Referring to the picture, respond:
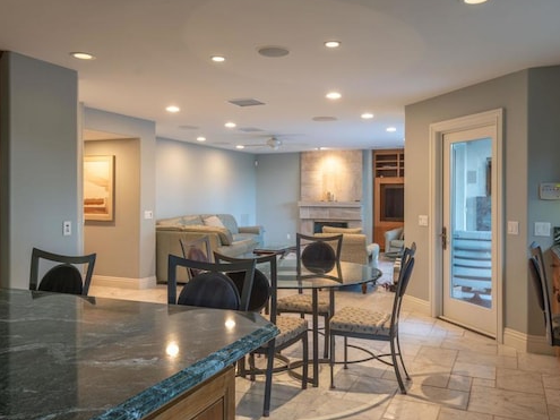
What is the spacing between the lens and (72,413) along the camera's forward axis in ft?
2.95

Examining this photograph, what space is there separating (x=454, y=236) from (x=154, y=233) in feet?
13.7

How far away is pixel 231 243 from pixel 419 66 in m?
4.23

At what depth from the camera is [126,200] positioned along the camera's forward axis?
22.5 feet

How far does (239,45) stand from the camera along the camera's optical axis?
348 cm

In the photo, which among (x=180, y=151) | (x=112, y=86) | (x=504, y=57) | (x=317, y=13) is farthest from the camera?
(x=180, y=151)

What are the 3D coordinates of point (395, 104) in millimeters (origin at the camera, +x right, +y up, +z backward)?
(1370, 1250, -5727)

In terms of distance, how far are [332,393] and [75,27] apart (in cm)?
298

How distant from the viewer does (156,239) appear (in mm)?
7111

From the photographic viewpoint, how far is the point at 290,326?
3.20 metres

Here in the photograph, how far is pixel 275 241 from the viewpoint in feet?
37.8

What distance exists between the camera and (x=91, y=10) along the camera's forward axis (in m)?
2.83

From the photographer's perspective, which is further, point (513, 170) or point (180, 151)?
point (180, 151)

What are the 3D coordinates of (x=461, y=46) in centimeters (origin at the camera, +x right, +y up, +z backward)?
(132, 119, -354)

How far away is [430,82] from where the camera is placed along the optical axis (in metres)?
4.61

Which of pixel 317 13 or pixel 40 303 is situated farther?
pixel 317 13

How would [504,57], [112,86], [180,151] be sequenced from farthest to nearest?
[180,151] → [112,86] → [504,57]

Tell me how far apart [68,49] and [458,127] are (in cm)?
374

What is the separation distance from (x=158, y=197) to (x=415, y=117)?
486cm

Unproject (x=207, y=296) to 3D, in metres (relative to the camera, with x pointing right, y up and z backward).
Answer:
(-0.32, -0.38, -2.12)

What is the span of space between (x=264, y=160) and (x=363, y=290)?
6.21 m

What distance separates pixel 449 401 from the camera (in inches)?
125

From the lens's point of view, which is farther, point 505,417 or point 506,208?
point 506,208
